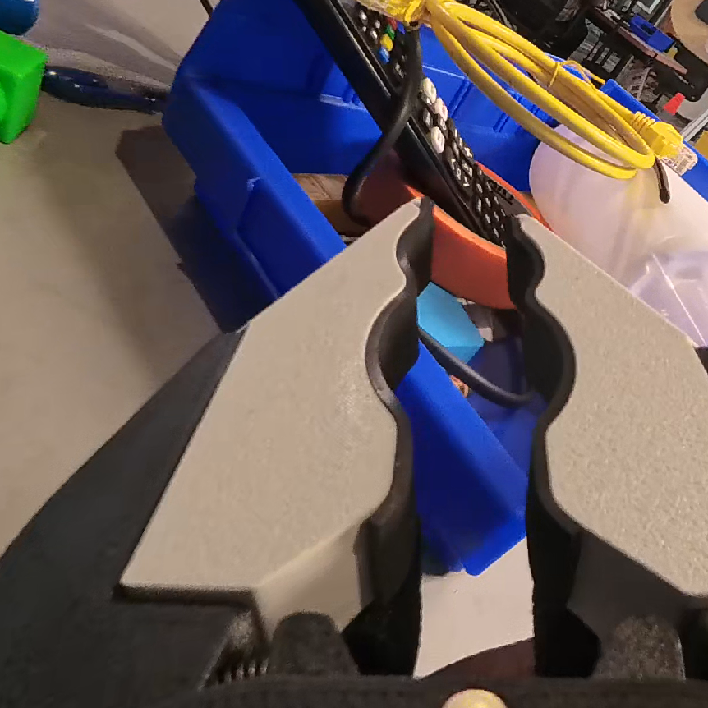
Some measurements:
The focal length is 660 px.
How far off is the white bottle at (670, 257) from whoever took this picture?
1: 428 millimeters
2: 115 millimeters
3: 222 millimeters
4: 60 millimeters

3

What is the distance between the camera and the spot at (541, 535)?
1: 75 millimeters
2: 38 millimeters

1

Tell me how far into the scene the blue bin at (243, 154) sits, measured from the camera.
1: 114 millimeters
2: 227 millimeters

2

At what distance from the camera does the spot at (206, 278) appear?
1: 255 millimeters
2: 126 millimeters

1

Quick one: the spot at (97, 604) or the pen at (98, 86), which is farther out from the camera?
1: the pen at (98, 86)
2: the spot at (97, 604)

1

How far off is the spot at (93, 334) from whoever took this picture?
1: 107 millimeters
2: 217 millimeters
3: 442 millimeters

2

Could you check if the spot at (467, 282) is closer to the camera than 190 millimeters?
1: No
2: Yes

1

